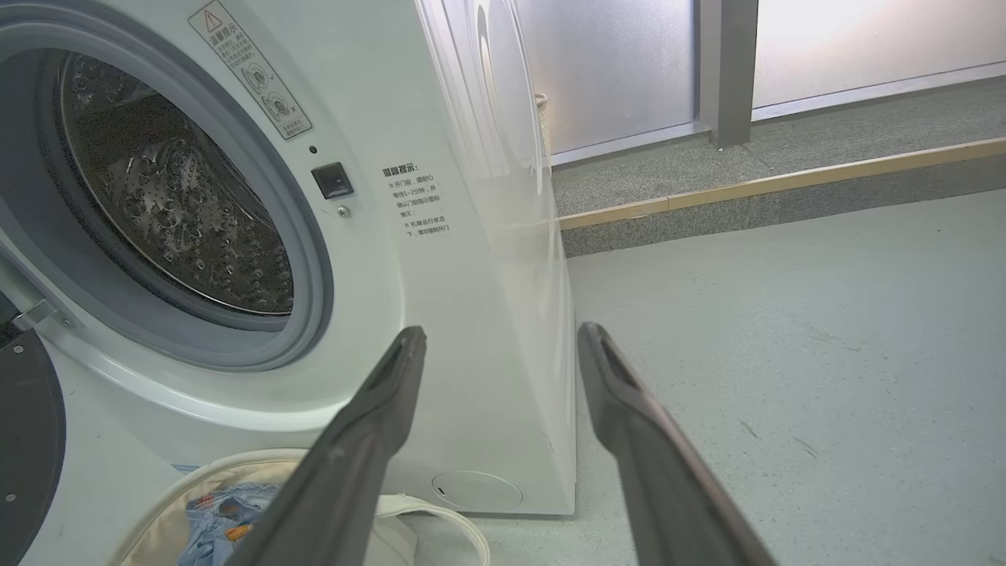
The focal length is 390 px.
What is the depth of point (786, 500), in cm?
44.2
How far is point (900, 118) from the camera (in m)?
0.892
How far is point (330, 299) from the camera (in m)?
0.325
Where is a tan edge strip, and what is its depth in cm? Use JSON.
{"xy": [648, 205], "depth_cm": 89.7}
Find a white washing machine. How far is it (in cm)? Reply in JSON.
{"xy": [277, 185], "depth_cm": 26.2}
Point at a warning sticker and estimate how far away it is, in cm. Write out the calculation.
Pixel: (417, 195)
Opposite edges: (405, 163), (430, 236)
Span in the image = √((430 − 405)² + (236 − 163)²) = 77 px
Real span ≈ 4.7 cm
Depth = focal length × real span ÷ span in the image = 390 × 4.7 ÷ 77 = 23.8 cm
